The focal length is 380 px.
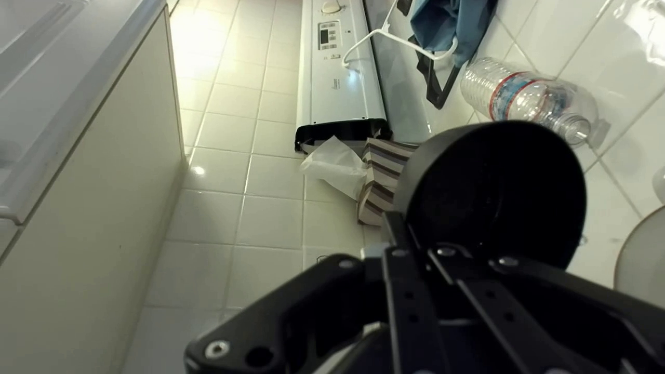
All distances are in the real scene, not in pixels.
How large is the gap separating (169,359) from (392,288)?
50.6 cm

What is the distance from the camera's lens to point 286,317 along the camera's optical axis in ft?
0.313

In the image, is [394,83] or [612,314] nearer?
[612,314]

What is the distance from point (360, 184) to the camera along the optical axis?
0.668 m

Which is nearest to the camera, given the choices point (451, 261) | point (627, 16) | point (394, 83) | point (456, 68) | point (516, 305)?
point (516, 305)

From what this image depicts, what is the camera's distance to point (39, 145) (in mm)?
280

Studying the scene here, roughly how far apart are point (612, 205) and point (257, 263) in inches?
18.42

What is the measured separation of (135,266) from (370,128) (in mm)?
454

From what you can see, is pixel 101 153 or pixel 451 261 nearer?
pixel 451 261

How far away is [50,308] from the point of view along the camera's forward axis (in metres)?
0.305

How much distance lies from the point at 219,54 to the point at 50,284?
0.819 meters

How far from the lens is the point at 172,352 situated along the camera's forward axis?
1.670ft

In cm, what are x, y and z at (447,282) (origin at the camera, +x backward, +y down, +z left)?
(-11.0, 2.7, -3.2)

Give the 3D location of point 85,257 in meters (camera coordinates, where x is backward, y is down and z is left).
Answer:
(-0.358, 0.064, 0.234)

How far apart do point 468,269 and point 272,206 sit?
59.1 centimetres

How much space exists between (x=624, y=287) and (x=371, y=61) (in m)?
0.711

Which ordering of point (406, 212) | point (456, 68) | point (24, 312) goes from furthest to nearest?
point (456, 68)
point (24, 312)
point (406, 212)

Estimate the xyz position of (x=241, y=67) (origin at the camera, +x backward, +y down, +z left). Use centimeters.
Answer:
(-97.4, -31.2, 24.0)

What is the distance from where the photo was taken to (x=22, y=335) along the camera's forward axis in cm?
27.3

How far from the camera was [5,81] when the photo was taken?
0.313 m

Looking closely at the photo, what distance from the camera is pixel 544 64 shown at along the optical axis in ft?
1.451

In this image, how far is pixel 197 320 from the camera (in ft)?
1.760

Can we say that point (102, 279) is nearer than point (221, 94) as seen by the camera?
Yes
